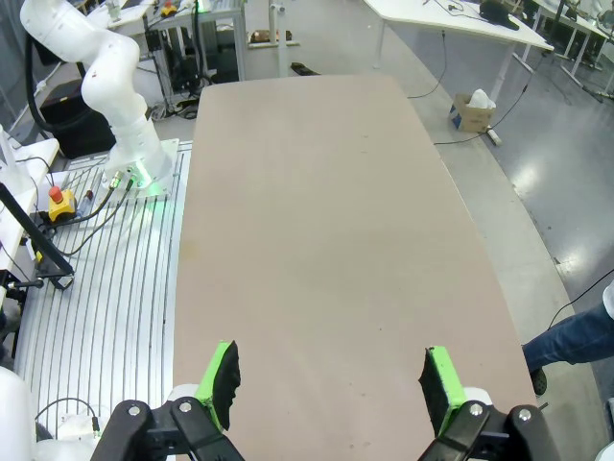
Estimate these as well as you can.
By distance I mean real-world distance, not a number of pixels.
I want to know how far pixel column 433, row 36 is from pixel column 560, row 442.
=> approximately 3984 millimeters
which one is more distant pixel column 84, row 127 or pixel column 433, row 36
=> pixel column 433, row 36
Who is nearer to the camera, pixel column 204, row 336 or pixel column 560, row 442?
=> pixel column 204, row 336
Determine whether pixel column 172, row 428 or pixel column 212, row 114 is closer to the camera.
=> pixel column 172, row 428
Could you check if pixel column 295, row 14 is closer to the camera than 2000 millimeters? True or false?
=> false
